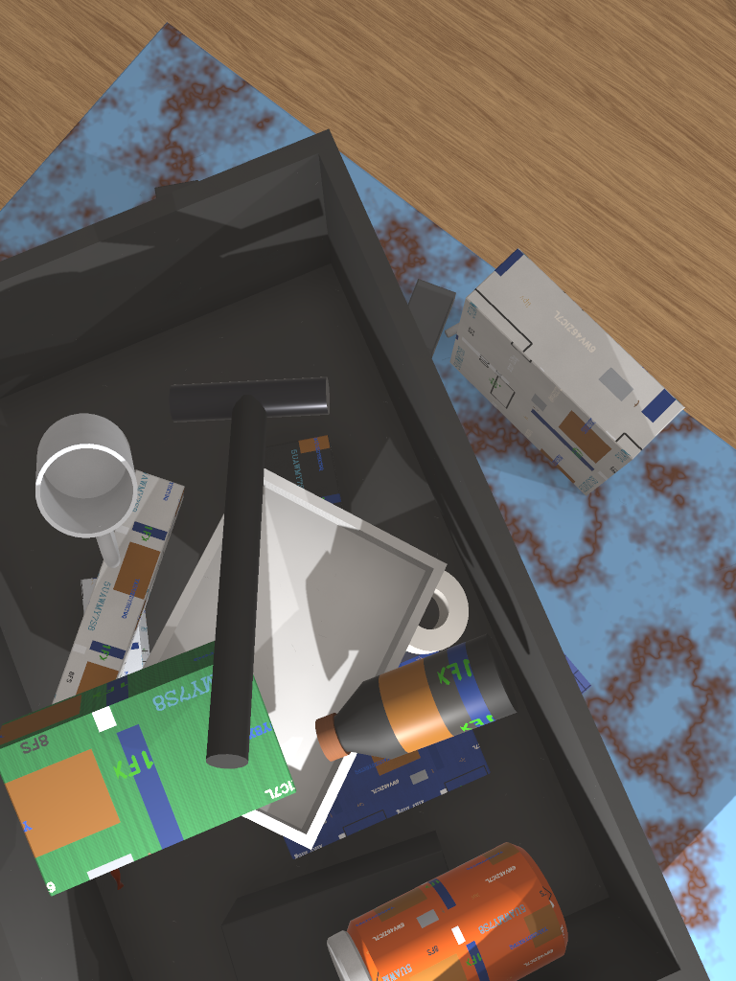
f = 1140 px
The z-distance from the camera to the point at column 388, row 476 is 0.963 m.
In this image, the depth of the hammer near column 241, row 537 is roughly 0.731 m.
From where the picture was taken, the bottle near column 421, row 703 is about 0.743 m away.
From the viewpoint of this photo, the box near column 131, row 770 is 0.703 m away.
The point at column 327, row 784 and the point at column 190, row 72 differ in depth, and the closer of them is the point at column 327, row 784.
